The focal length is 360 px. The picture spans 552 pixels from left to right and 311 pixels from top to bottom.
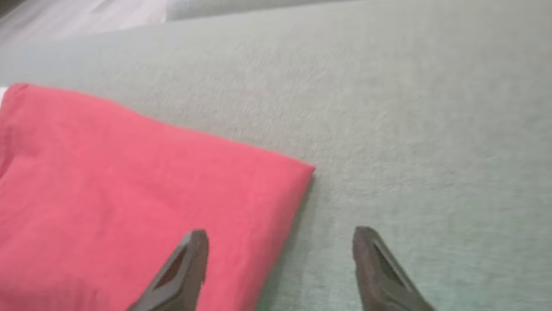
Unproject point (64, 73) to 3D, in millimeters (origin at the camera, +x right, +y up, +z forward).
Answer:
(-221, 85, 388)

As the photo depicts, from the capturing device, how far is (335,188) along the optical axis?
192mm

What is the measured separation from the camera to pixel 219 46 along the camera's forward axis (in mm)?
349

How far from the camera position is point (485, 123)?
20.3 cm

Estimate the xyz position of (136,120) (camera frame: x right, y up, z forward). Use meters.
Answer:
(-0.079, 0.019, 0.209)

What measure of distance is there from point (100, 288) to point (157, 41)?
315 millimetres

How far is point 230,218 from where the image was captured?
161 millimetres

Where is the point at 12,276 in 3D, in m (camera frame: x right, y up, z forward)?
(-0.121, -0.055, 0.155)

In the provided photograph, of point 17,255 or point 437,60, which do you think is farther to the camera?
point 437,60

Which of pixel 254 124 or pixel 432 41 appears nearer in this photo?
pixel 254 124

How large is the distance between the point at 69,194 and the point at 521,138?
237 mm

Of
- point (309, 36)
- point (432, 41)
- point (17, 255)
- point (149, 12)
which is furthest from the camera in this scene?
point (149, 12)

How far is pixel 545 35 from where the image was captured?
10.16 inches

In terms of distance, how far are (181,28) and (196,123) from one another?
0.663ft

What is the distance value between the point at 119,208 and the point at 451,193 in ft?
0.53

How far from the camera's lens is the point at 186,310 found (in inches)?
3.32

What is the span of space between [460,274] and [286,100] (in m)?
0.16

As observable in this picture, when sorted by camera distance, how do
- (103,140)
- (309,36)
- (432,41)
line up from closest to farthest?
(103,140), (432,41), (309,36)

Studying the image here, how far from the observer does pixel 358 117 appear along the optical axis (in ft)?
0.74

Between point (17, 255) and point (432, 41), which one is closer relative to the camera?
point (17, 255)

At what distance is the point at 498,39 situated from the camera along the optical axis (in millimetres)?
263

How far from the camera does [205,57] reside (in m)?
0.34

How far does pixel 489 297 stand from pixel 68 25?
6.740 ft
